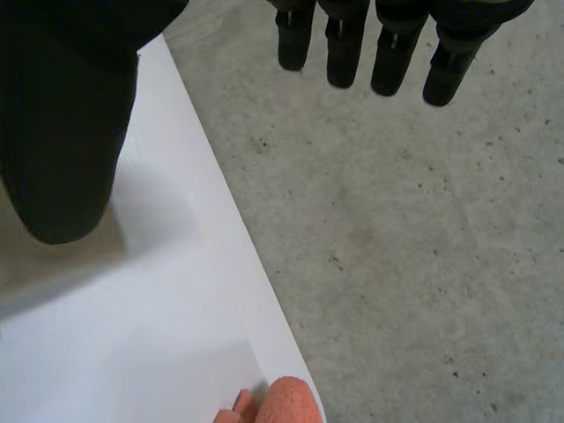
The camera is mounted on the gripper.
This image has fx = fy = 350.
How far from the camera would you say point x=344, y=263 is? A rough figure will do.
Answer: Its depth is about 21 in.
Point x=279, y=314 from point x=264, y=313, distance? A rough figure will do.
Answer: Around 3 in.
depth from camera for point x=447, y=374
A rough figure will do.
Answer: Looks like 21 in.
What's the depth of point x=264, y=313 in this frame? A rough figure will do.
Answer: Approximately 18 in.
